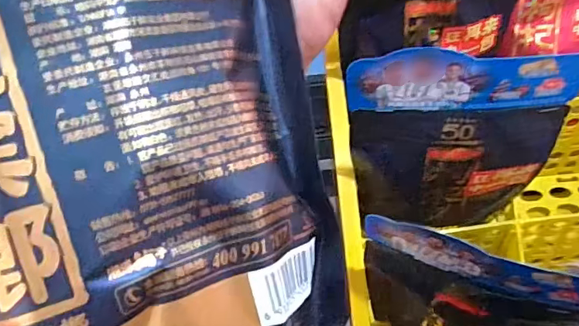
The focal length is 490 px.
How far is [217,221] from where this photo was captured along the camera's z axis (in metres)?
0.164

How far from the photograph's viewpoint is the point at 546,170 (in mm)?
572

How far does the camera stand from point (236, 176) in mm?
166

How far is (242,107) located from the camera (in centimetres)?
17.3

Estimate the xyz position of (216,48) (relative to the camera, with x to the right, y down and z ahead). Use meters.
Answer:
(-0.025, -0.040, 0.172)

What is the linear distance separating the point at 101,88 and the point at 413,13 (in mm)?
325

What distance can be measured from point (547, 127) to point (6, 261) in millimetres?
354

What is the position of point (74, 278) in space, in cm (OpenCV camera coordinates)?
(-6.2, 3.3, 14.6)

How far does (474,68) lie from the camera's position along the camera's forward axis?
12.36 inches

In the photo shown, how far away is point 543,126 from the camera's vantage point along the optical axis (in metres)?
0.360

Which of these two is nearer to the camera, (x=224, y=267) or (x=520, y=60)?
(x=224, y=267)

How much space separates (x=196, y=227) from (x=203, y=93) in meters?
0.044

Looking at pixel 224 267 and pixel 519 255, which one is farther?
pixel 519 255

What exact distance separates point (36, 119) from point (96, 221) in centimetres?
3.5

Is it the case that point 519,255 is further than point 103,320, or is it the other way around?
point 519,255

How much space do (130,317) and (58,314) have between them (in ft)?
0.065

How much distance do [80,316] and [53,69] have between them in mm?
73

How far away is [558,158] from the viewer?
0.556 m

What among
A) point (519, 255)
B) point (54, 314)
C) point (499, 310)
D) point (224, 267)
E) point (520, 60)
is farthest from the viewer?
point (519, 255)

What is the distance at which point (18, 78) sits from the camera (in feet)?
0.488

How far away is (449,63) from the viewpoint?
0.313 m

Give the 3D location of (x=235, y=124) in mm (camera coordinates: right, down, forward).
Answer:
(-18, -13, 169)

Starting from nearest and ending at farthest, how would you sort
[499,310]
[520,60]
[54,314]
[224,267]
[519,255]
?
[54,314] < [224,267] < [520,60] < [499,310] < [519,255]
